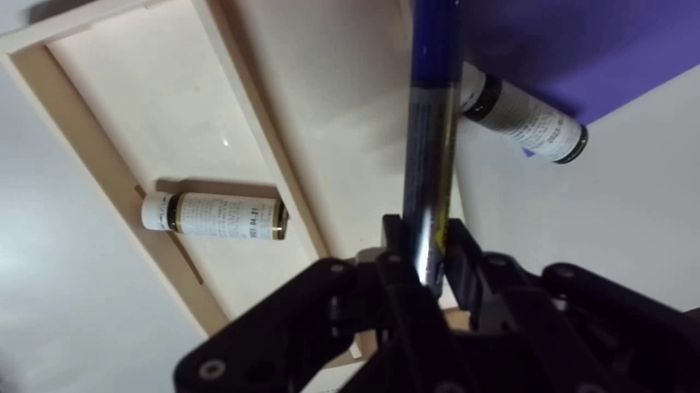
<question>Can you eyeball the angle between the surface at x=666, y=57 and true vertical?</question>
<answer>approximately 89 degrees</answer>
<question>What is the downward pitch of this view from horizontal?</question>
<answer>approximately 58 degrees</answer>
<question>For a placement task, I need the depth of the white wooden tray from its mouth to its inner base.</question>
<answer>approximately 2 centimeters</answer>
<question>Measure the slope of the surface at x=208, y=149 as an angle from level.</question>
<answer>approximately 1 degree</answer>
